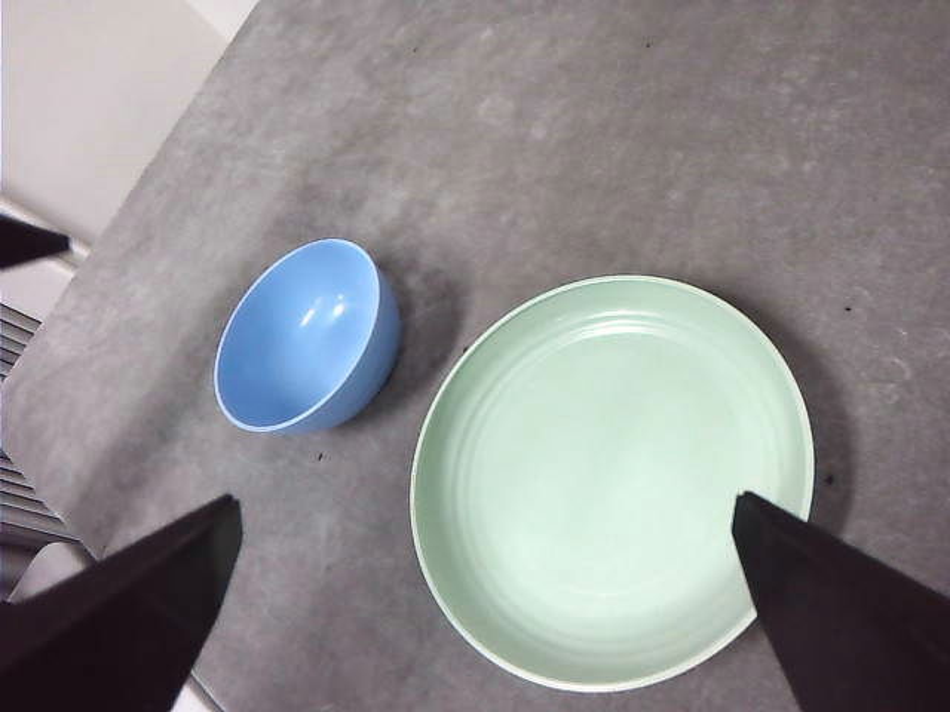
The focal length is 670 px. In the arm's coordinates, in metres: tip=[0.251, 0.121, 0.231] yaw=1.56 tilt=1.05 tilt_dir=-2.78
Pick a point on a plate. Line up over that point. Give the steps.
Plate: at (612, 478)
Spot straight below the gripper: (755, 669)
Error right in the picture: about -0.048 m
Error up in the picture: about 0.086 m
Picture right, in the arm's axes = (cos(yaw), sin(yaw)) = (cos(1.56), sin(1.56)) = (0.011, 1.000)
Picture up, in the arm's axes = (-sin(yaw), cos(yaw)) = (-1.000, 0.011)
Move = error right * picture right + error up * picture up = -0.048 * (0.011, 1.000) + 0.086 * (-1.000, 0.011) = (-0.087, -0.047) m
Goal = tip + move = (0.251, 0.121) + (-0.087, -0.047) = (0.164, 0.074) m
Distance to move = sqrt((-0.087)^2 + (-0.047)^2) = 0.099 m
Lined up already (within 0.02 m)? 0.099 >= 0.02, so no
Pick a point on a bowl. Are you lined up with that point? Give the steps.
Bowl: at (305, 337)
Spot straight below the gripper: (755, 669)
Error right in the picture: about -0.264 m
Error up in the picture: about 0.231 m
Picture right, in the arm's axes = (cos(yaw), sin(yaw)) = (cos(1.56), sin(1.56)) = (0.011, 1.000)
Picture up, in the arm's axes = (-sin(yaw), cos(yaw)) = (-1.000, 0.011)
Move = error right * picture right + error up * picture up = -0.264 * (0.011, 1.000) + 0.231 * (-1.000, 0.011) = (-0.234, -0.261) m
Goal = tip + move = (0.251, 0.121) + (-0.234, -0.261) = (0.017, -0.140) m
Distance to move = sqrt((-0.234)^2 + (-0.261)^2) = 0.351 m
Lined up (within 0.02 m)? 0.351 >= 0.02, so no
